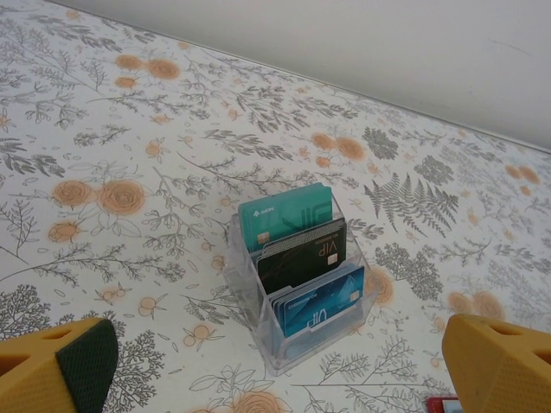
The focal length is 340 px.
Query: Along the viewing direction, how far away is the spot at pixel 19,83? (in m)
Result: The spot at pixel 19,83 sits about 0.345 meters away.
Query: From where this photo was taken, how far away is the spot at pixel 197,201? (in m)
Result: Around 0.336 meters.
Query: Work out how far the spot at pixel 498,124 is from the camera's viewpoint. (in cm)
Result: Maybe 67.4 centimeters.
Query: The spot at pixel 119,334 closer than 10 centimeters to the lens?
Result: no
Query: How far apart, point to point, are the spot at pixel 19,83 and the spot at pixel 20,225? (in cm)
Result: I get 17.2 centimeters.
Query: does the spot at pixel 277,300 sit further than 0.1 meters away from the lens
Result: yes
